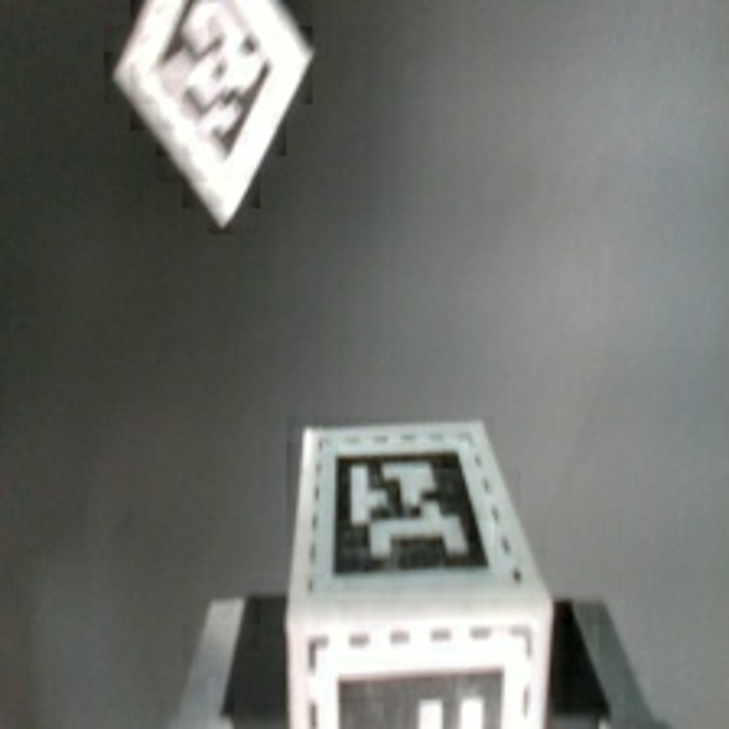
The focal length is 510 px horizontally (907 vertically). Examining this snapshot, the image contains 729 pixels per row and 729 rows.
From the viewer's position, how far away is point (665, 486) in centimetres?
18.6

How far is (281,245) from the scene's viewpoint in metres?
0.159

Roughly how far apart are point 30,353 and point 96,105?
5.0 centimetres

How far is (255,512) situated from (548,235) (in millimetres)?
110

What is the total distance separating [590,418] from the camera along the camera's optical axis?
0.585ft

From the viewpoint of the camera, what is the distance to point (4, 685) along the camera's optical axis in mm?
184

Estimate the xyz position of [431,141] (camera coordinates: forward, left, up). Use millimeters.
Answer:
(156, -19, 37)

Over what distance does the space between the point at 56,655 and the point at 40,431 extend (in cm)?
4.9

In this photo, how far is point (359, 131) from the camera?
154 millimetres

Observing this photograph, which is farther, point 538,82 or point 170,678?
point 170,678

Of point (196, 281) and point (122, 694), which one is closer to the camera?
point (196, 281)

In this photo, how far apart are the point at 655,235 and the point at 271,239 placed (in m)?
0.123

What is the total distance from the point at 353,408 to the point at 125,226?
0.252ft

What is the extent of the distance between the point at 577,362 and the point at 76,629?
0.181 m

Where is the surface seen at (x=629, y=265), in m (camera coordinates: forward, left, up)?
(0.168, -0.085, 0.017)

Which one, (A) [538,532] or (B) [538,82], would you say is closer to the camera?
(B) [538,82]

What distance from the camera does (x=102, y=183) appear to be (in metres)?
0.152

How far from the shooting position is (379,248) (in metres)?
0.161

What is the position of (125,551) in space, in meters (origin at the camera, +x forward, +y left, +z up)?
(0.176, 0.084, -0.037)

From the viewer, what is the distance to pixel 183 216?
15.5 cm

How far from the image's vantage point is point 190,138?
0.122 metres
